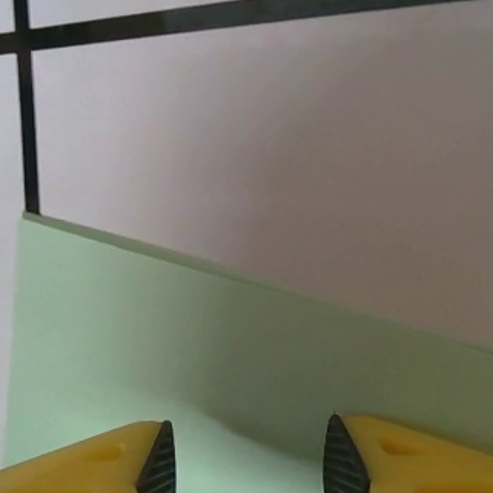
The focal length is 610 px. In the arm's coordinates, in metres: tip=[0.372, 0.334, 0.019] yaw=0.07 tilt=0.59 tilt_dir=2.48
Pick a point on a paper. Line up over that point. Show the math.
Paper: pixel (254, 358)
Where the gripper would land: (271, 432)
Offset right in the picture ≈ -0.002 m
Offset up in the picture ≈ 0.012 m
Picture right, in the arm's axes = (cos(yaw), sin(yaw)) = (cos(0.07), sin(0.07)) = (0.998, 0.070)
Picture up, in the arm's axes = (-sin(yaw), cos(yaw)) = (-0.070, 0.998)
Move = offset right * picture right + offset up * picture up = -0.002 * (0.998, 0.070) + 0.012 * (-0.070, 0.998) = (-0.003, 0.012) m
Target = tip + move = (0.372, 0.334) + (-0.003, 0.012) = (0.369, 0.346) m
Distance to move = sqrt((-0.003)^2 + 0.012^2) = 0.012 m
Already lined up (within 0.02 m)? 0.012 < 0.02, so yes
